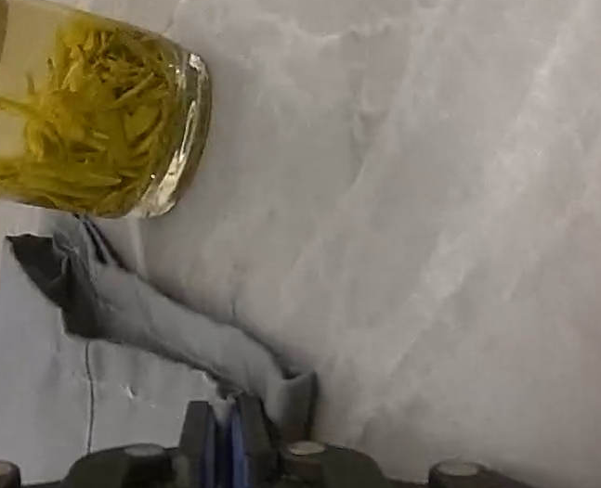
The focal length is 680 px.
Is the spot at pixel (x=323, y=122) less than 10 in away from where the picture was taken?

Yes.

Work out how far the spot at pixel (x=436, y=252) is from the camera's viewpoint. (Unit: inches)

6.4 in.

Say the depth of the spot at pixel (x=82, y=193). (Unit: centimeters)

22.8 cm.

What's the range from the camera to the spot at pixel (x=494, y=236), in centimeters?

15.0 cm.

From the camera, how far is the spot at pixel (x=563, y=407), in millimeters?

129 mm.

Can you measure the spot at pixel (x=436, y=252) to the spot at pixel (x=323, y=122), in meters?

0.060 m.

